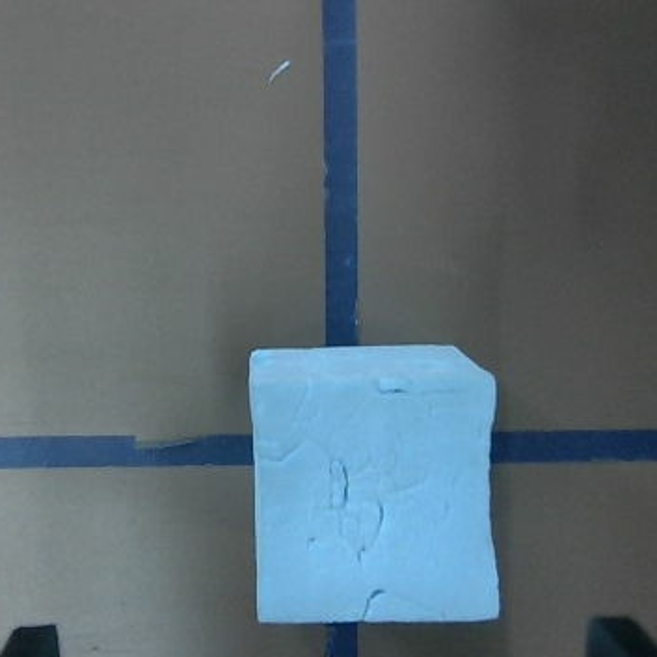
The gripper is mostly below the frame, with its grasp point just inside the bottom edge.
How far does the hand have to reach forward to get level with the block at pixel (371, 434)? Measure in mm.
49 mm
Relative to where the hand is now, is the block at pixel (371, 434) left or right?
right
